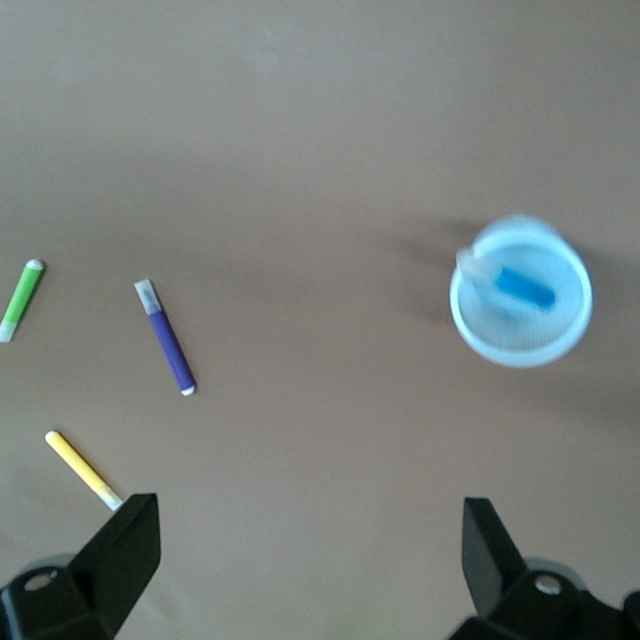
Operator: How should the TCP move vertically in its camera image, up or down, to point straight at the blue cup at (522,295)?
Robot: Up, in its own frame.
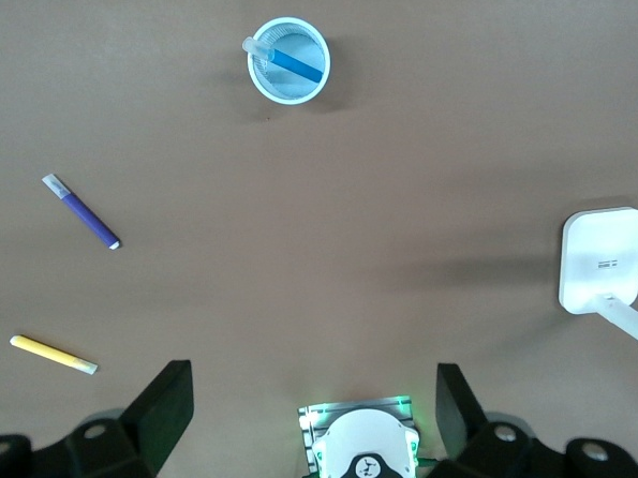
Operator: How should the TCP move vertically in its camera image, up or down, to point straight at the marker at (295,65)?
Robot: Up, in its own frame.
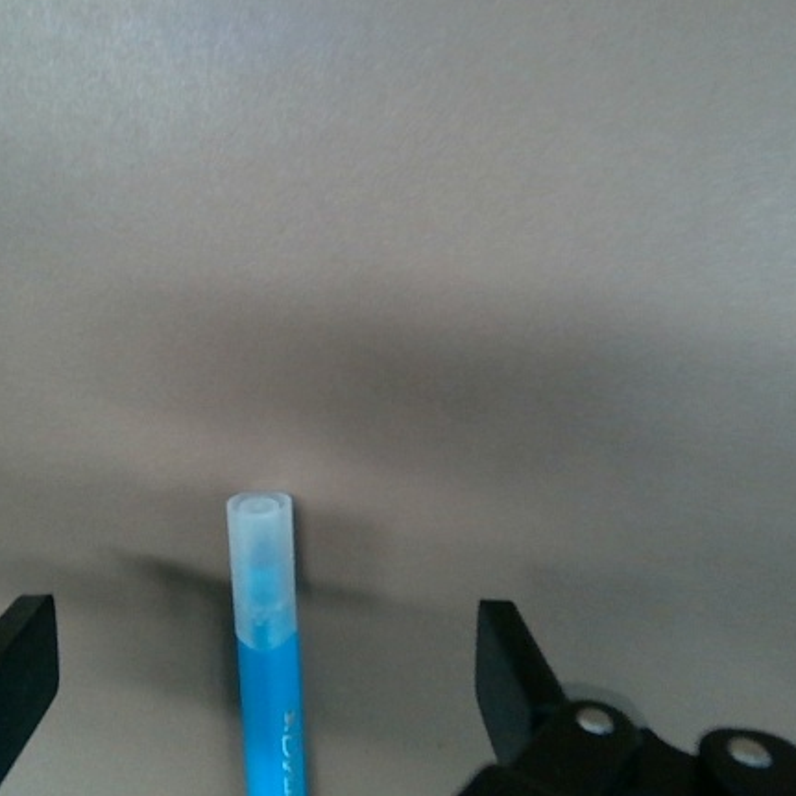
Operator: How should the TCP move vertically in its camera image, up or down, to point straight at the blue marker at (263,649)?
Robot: Down, in its own frame.
